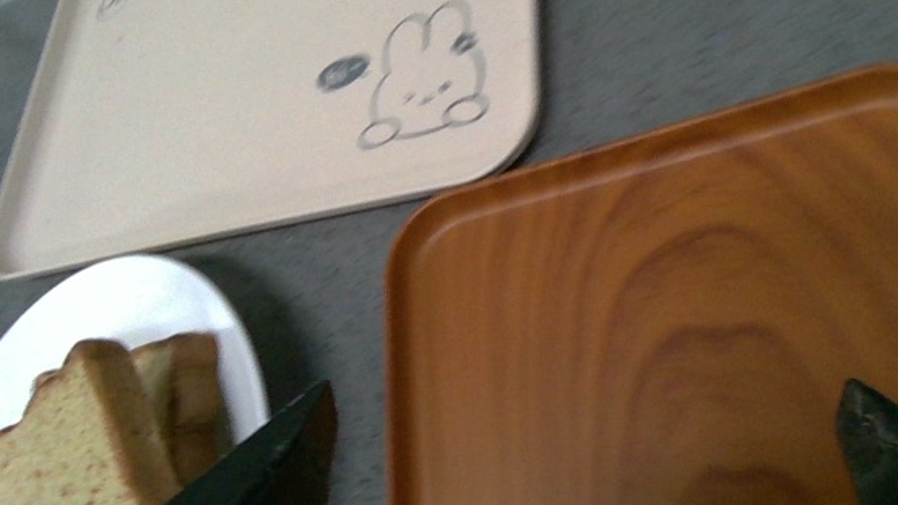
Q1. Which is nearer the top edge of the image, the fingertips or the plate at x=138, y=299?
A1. the plate at x=138, y=299

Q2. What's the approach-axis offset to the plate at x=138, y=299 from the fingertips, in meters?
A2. 0.17

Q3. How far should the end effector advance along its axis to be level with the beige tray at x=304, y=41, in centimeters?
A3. 29

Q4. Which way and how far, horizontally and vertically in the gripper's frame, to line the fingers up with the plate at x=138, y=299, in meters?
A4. left: 0.19, down: 0.10

